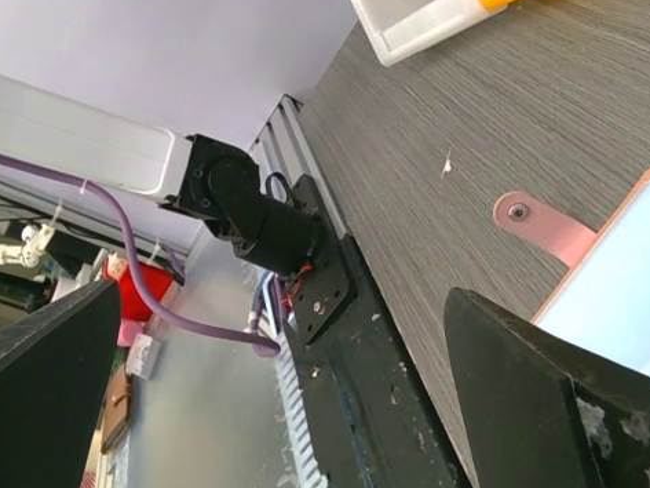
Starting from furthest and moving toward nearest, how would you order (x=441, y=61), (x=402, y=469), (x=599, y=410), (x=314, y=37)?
1. (x=314, y=37)
2. (x=441, y=61)
3. (x=402, y=469)
4. (x=599, y=410)

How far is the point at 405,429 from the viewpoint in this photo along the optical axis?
37.3 centimetres

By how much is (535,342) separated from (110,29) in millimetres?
702

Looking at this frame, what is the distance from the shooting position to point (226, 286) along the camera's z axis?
71.2 centimetres

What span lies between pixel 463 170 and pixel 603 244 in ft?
0.465

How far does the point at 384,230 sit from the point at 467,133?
98 mm

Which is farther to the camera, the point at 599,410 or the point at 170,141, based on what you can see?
the point at 170,141

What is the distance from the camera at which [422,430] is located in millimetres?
361

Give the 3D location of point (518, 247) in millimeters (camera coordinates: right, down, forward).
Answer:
(111, 2, 352)

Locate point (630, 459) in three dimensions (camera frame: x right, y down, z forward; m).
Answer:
(0.035, 0.025, 0.071)

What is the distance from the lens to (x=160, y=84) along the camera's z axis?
0.735m

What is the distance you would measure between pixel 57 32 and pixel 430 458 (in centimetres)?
61.9

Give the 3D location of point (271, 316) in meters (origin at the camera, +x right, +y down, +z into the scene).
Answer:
(-0.052, 0.070, 0.577)

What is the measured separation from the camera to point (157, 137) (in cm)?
45.6

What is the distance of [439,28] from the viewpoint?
45.2 cm

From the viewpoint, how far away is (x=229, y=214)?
48.3 centimetres

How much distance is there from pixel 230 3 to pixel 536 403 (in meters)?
0.690

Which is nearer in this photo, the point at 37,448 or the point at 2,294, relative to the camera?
the point at 37,448

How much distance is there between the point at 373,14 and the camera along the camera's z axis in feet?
1.630

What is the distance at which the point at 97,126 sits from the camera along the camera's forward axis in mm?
435

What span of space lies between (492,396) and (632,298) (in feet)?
0.622

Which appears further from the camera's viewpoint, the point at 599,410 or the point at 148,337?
the point at 148,337

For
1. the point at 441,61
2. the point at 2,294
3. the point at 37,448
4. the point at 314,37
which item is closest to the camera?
the point at 37,448
